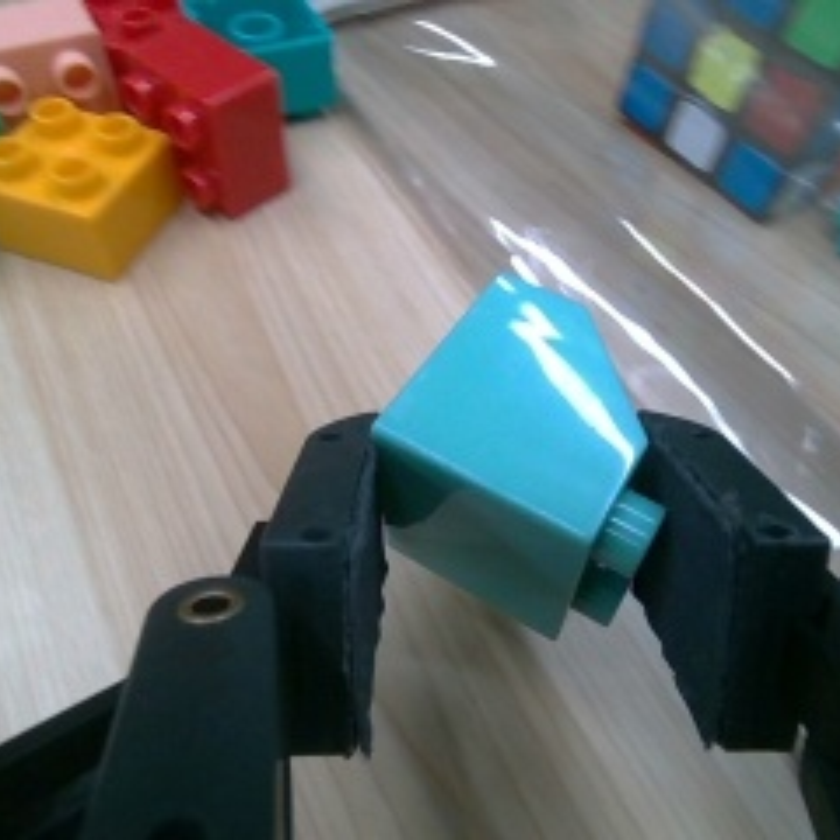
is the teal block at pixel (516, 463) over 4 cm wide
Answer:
no
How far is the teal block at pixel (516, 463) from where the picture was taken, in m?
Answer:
0.077 m
